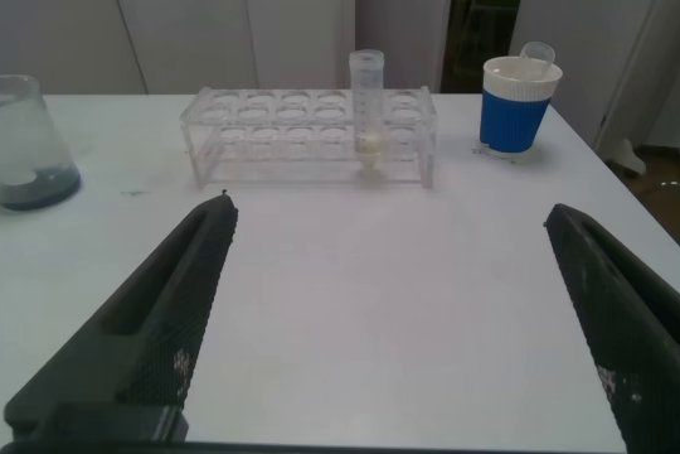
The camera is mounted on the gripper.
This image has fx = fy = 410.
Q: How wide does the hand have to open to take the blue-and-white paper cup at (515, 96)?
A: ~6.3 centimeters
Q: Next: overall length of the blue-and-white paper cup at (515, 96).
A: ~10.1 centimeters
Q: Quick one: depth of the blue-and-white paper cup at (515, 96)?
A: ~40.7 centimeters
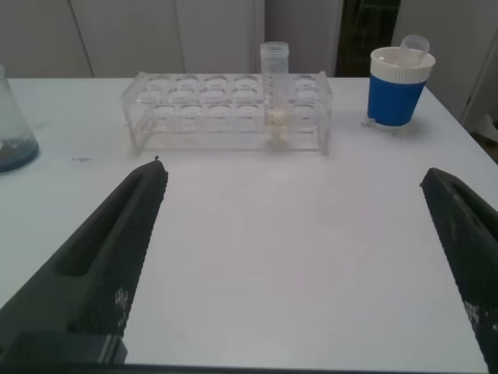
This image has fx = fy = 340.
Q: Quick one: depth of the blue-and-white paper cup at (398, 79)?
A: ~40.6 centimeters
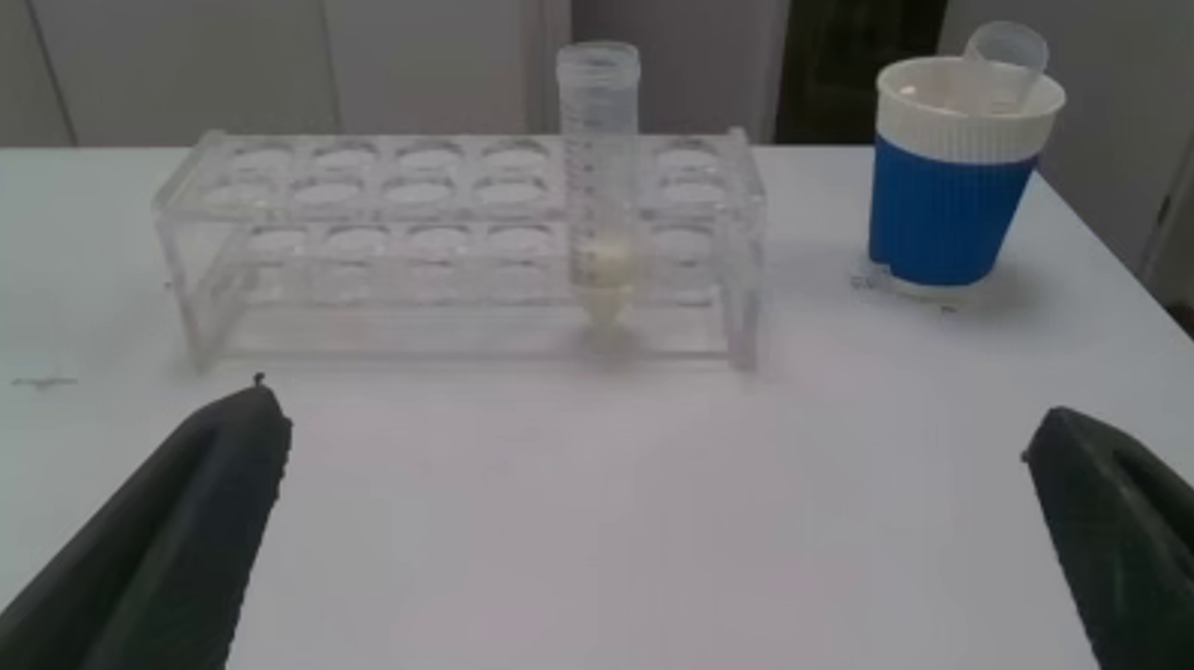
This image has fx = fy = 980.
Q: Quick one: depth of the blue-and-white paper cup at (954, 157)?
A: ~40.7 centimeters
